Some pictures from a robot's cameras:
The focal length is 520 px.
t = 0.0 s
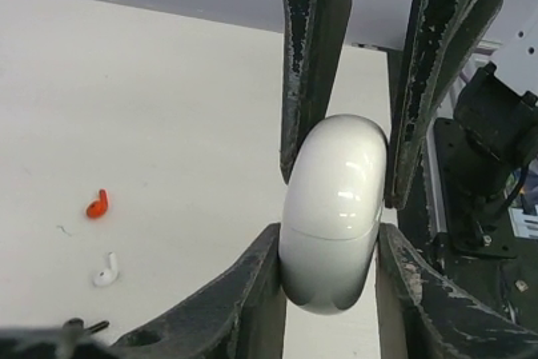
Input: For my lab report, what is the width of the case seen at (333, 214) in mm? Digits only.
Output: 21
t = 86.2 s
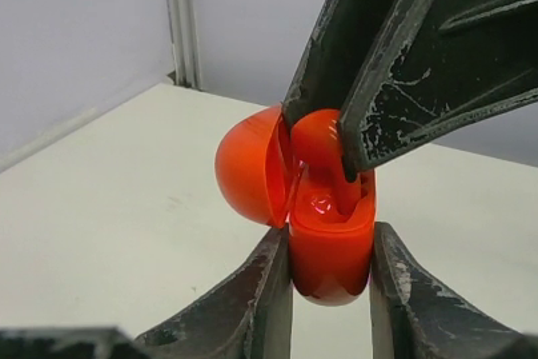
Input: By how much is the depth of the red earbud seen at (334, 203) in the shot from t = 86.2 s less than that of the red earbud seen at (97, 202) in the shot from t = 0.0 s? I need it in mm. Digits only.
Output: 349
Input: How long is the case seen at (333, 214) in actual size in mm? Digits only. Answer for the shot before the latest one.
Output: 46
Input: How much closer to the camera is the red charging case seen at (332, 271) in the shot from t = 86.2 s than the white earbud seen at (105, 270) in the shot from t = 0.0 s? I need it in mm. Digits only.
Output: 313
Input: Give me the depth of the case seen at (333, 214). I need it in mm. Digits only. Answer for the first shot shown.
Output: 108
